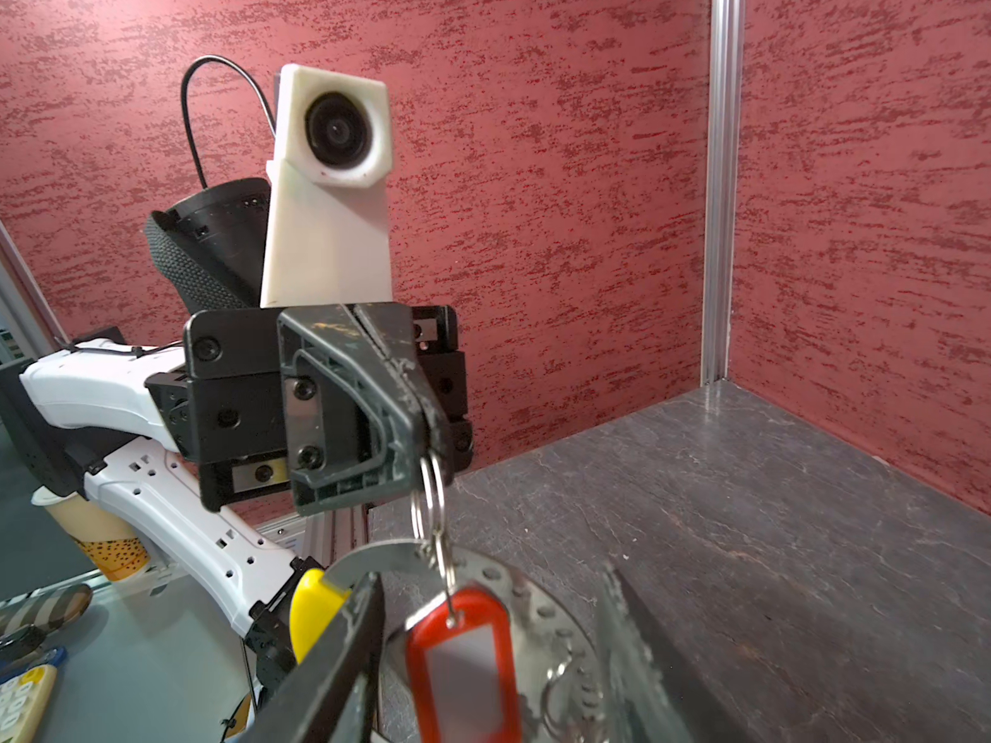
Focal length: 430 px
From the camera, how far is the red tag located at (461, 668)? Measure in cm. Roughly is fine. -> 8 centimeters
